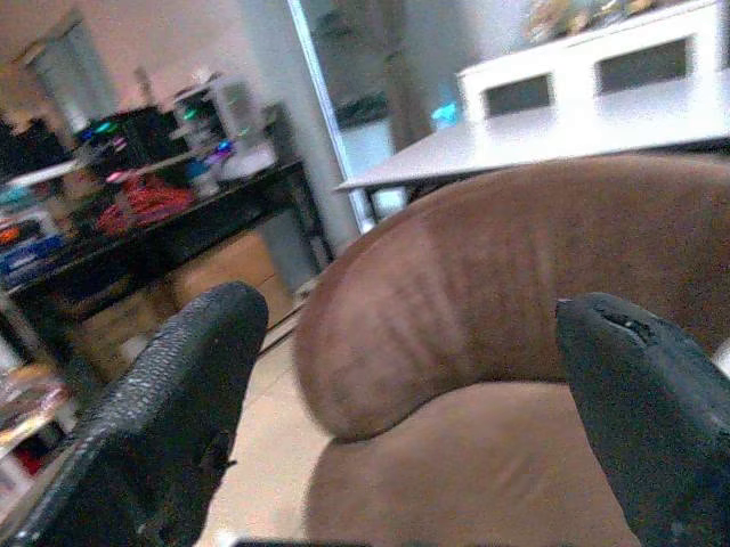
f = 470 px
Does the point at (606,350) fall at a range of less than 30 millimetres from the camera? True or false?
false
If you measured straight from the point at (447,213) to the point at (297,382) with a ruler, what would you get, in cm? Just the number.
42.2
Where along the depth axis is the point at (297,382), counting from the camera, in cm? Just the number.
83.7
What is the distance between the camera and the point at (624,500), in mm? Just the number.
75
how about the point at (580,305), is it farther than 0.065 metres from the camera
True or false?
true
